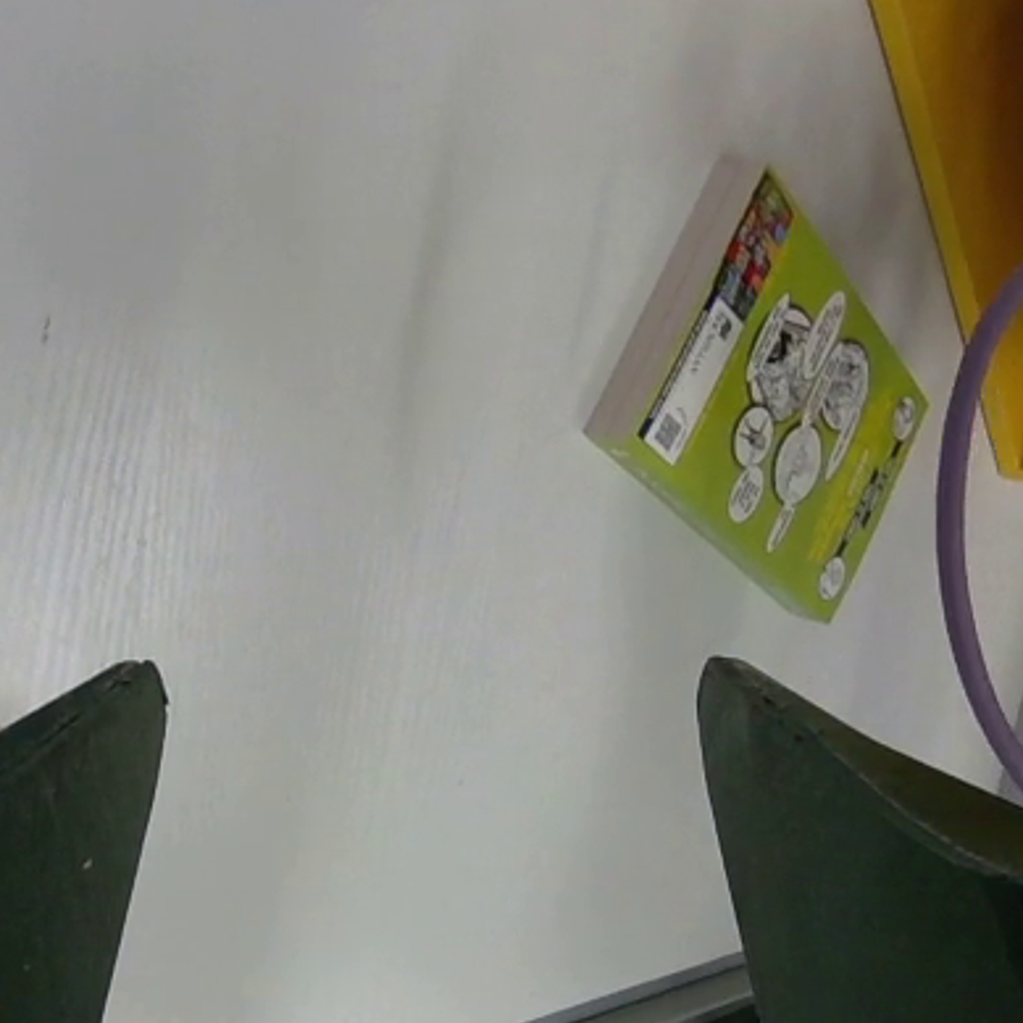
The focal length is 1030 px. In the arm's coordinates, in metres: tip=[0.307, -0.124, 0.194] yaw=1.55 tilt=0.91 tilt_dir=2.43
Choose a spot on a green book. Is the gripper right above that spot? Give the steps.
Green book: pixel (761, 403)
Where the gripper would land: (31, 519)
Error right in the picture ≈ 0.303 m
Error up in the picture ≈ 0.016 m
Picture right, in the arm's axes = (cos(yaw), sin(yaw)) = (cos(1.55), sin(1.55)) = (0.021, 1.000)
Picture up, in the arm's axes = (-sin(yaw), cos(yaw)) = (-1.000, 0.021)
Move = error right × picture right + error up × picture up = 0.303 × (0.021, 1.000) + 0.016 × (-1.000, 0.021) = (-0.010, 0.303) m
New position = tip + move = (0.307, -0.124) + (-0.010, 0.303) = (0.297, 0.179) m
Length of the move = √((-0.010)² + 0.303²) = 0.303 m
Lined up (within 0.02 m)? 0.303 ≥ 0.02, so no
